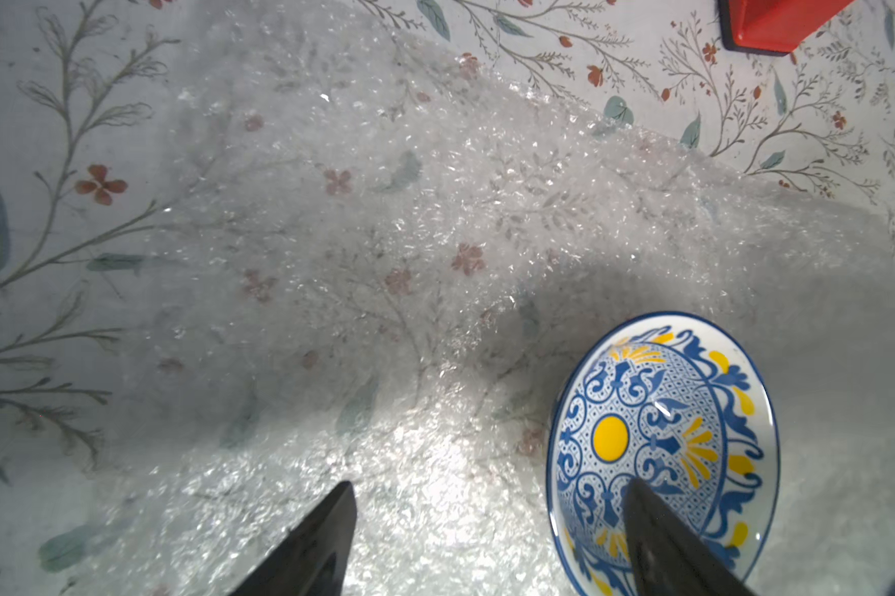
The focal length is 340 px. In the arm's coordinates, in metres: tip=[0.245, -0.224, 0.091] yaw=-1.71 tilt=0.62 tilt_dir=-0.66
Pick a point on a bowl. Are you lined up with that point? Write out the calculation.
Bowl: at (660, 422)
Going straight down, the gripper lands at: (435, 423)
Offset right in the image ≈ 0.123 m
Offset up in the image ≈ -0.006 m
Image right, in the arm's axes = (cos(yaw), sin(yaw)) = (cos(-1.71), sin(-1.71)) = (-0.139, -0.990)
Image up, in the arm's axes = (-sin(yaw), cos(yaw)) = (0.990, -0.139)
Move = offset right * image right + offset up * image up = 0.123 * (-0.139, -0.990) + (-0.006) * (0.990, -0.139) = (-0.023, -0.121) m
Target = tip + move = (0.245, -0.224) + (-0.023, -0.121) = (0.222, -0.345) m
Length of the move = sqrt((-0.023)^2 + (-0.121)^2) = 0.123 m
Lined up (within 0.02 m)? 0.123 >= 0.02, so no
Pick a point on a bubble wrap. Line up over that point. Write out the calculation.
Bubble wrap: at (422, 236)
Going straight down, the gripper lands at: (435, 423)
Offset right in the image ≈ -0.008 m
Offset up in the image ≈ 0.086 m
Image right, in the arm's axes = (cos(yaw), sin(yaw)) = (cos(-1.71), sin(-1.71)) = (-0.139, -0.990)
Image up, in the arm's axes = (-sin(yaw), cos(yaw)) = (0.990, -0.139)
Move = offset right * image right + offset up * image up = -0.008 * (-0.139, -0.990) + 0.086 * (0.990, -0.139) = (0.086, -0.004) m
Target = tip + move = (0.245, -0.224) + (0.086, -0.004) = (0.331, -0.228) m
Length of the move = sqrt(0.086^2 + (-0.004)^2) = 0.086 m
Lined up before the move (within 0.02 m)? 0.086 >= 0.02, so no
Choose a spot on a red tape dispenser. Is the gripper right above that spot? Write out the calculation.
Red tape dispenser: at (777, 25)
Going straight down, the gripper lands at: (435, 423)
Offset right in the image ≈ 0.212 m
Offset up in the image ≈ 0.223 m
Image right, in the arm's axes = (cos(yaw), sin(yaw)) = (cos(-1.71), sin(-1.71)) = (-0.139, -0.990)
Image up, in the arm's axes = (-sin(yaw), cos(yaw)) = (0.990, -0.139)
Move = offset right * image right + offset up * image up = 0.212 * (-0.139, -0.990) + 0.223 * (0.990, -0.139) = (0.191, -0.241) m
Target = tip + move = (0.245, -0.224) + (0.191, -0.241) = (0.436, -0.465) m
Length of the move = sqrt(0.191^2 + (-0.241)^2) = 0.308 m
Lined up (within 0.02 m)? 0.308 >= 0.02, so no
